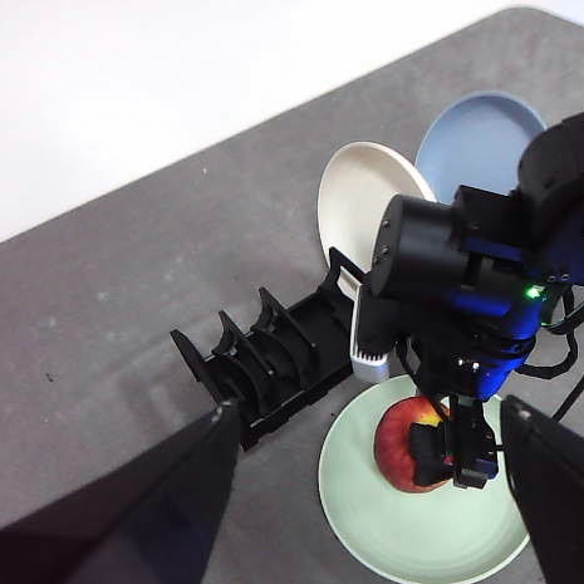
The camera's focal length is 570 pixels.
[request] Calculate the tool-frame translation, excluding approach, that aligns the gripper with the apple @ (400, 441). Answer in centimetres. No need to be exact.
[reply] In the gripper's frame, pointing the fingers straight at the apple @ (400, 441) calls for a shift of 3 centimeters right and 22 centimeters down.
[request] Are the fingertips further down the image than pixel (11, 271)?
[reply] Yes.
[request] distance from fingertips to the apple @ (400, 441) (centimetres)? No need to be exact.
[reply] Straight-line range from the fingertips to the apple @ (400, 441): 38 centimeters.
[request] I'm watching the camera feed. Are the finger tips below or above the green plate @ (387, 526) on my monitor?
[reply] In the image, the finger tips are above the green plate @ (387, 526).
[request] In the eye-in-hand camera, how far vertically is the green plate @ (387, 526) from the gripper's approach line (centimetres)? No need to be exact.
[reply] The TCP, moving up or down in the tool frame to center on the green plate @ (387, 526), needs to go 29 centimeters down.
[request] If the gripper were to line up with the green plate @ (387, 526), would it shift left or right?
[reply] Relative to the end effector, the green plate @ (387, 526) falls on the right.
